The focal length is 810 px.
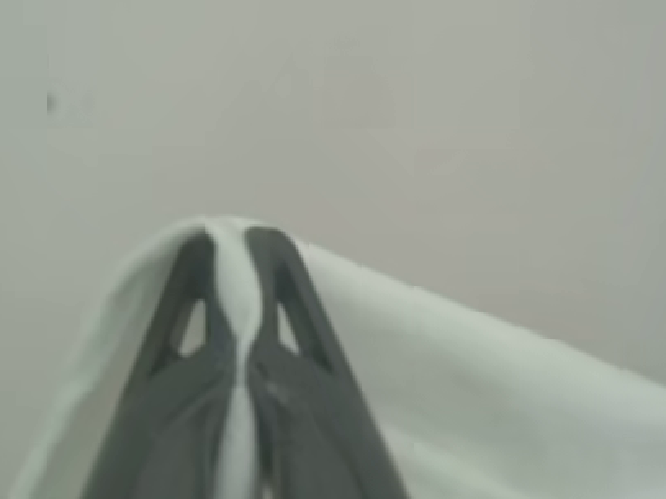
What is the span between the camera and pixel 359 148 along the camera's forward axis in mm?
443

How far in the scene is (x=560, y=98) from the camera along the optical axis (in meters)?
0.49

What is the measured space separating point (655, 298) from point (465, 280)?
0.16m

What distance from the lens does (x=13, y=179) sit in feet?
1.19

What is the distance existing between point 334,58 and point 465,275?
16.4cm

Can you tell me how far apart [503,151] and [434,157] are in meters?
0.05

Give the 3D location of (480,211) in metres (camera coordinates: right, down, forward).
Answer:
(0.086, -0.023, 0.495)

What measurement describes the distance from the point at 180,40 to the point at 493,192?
0.21 meters

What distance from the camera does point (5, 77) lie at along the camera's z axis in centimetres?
34.7

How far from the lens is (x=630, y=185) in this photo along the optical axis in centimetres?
54.3

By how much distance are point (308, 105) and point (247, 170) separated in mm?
47

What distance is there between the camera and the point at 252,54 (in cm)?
39.7

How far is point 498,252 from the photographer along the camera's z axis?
1.680ft

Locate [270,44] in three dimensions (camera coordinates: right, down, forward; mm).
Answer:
(-31, -104, 400)

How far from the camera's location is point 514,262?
20.50 inches

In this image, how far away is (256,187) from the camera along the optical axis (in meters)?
0.42

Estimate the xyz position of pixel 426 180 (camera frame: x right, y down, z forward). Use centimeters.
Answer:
(5.2, -4.0, 47.0)
